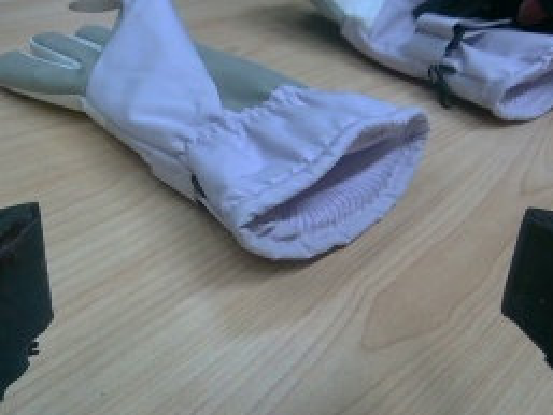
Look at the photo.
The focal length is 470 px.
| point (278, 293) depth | 169 mm. |
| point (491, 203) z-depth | 225 mm. |
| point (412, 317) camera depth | 167 mm. |
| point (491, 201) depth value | 226 mm. |
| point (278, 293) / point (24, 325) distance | 105 mm. |
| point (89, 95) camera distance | 227 mm. |
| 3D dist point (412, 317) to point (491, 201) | 89 mm. |
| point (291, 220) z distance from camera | 177 mm. |
